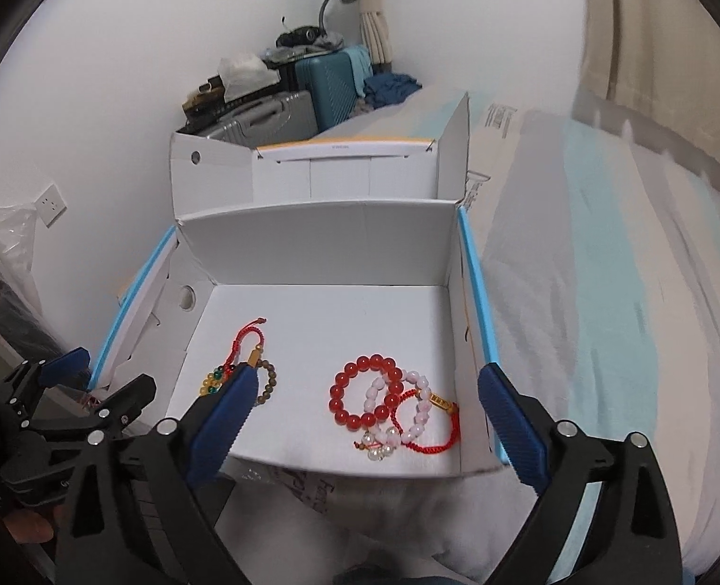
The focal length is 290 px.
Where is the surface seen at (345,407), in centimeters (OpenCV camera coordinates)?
(-1.5, 11.3, 26.8)

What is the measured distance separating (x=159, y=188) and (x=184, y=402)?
2.607 ft

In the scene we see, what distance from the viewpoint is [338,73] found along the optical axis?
85.0 centimetres

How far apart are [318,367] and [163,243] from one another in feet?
0.770

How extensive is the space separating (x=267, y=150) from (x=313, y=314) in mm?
351

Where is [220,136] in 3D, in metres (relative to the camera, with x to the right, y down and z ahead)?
(-0.377, -0.413, 0.628)

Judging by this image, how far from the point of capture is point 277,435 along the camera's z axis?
25.5 centimetres

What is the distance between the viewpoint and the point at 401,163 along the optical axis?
46.9 centimetres

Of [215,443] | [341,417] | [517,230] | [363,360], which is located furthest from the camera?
[517,230]

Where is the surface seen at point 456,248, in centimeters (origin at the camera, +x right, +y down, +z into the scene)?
(9.6, -4.4, 27.4)

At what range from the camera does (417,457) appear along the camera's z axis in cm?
22.8

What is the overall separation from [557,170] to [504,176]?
7.50 inches

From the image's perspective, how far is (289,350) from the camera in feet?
1.038

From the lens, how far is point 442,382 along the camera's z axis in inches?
10.69

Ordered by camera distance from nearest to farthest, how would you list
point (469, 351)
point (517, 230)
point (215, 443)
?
point (215, 443), point (469, 351), point (517, 230)

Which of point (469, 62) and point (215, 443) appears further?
point (469, 62)

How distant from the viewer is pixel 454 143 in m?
0.308

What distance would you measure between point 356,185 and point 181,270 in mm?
322

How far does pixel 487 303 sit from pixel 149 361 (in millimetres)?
343

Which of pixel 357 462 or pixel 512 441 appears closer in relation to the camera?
pixel 512 441

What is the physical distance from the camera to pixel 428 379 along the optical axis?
0.909ft

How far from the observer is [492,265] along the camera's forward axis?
0.365 m

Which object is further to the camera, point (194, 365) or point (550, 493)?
point (194, 365)
